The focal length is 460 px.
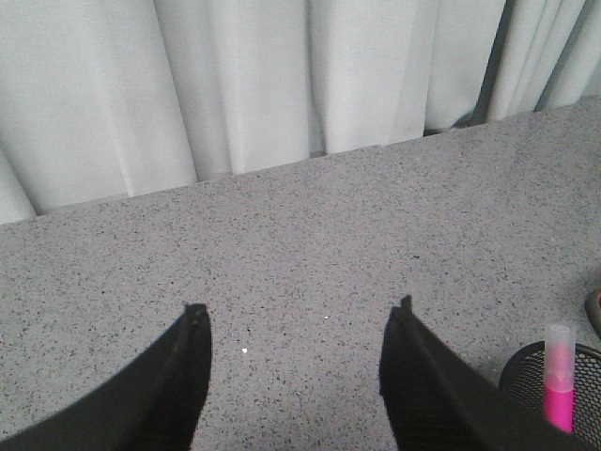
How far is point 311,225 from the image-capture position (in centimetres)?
45.7

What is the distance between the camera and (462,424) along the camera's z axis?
0.224 ft

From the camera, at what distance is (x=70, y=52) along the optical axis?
0.363 m

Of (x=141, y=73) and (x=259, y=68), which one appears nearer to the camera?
(x=141, y=73)

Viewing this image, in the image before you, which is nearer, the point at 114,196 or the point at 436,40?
the point at 114,196

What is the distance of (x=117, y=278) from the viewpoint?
1.313ft

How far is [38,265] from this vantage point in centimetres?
40.6

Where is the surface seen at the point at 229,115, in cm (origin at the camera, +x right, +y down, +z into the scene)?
(-7.0, -8.9, 45.1)

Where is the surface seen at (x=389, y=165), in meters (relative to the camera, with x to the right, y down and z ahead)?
(0.101, -0.047, 0.528)

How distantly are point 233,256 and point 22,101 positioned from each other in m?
0.221

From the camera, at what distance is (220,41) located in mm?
396

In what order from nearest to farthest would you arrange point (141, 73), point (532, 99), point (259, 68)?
point (141, 73) → point (259, 68) → point (532, 99)

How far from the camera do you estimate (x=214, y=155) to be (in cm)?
50.0

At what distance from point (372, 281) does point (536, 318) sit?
139mm

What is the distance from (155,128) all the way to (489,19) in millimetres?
387

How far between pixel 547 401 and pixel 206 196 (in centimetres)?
34.3

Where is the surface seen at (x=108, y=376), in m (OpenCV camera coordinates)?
(-0.140, 0.123, 0.340)

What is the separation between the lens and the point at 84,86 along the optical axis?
0.384 m

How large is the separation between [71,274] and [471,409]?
0.398 meters

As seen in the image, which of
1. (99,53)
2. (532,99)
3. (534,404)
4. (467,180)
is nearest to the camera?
(534,404)

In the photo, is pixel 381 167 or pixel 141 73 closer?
pixel 141 73

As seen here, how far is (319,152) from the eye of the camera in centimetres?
54.7

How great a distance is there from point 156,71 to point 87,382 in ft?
0.806
